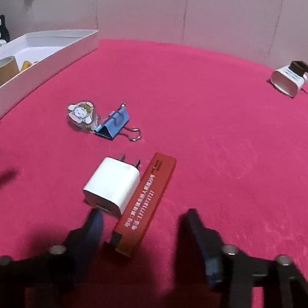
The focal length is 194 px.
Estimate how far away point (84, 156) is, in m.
0.15
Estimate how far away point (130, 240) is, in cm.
10.1
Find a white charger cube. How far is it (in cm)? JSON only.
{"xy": [112, 185], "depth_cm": 10.9}
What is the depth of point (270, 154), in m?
0.16
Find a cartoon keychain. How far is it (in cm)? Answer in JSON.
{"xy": [81, 114], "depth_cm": 17.0}
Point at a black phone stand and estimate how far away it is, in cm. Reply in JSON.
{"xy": [4, 31], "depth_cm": 32.9}
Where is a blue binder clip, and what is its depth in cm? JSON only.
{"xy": [114, 125], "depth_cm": 16.3}
